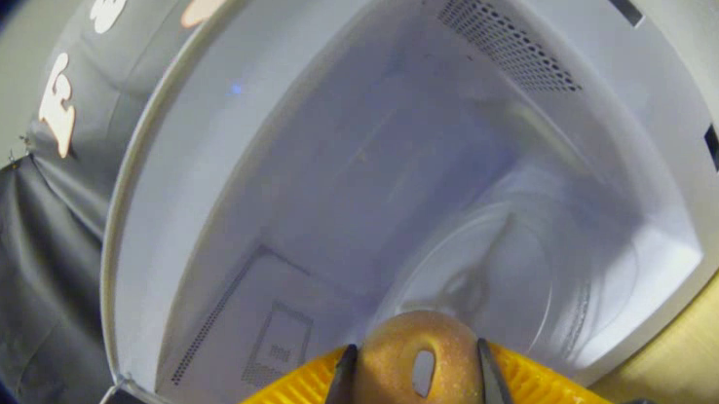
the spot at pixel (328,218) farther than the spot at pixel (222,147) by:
26.1 centimetres.
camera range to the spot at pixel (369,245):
34.1 centimetres.
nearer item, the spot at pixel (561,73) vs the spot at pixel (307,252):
The spot at pixel (561,73).
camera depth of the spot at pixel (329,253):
34.0 centimetres.
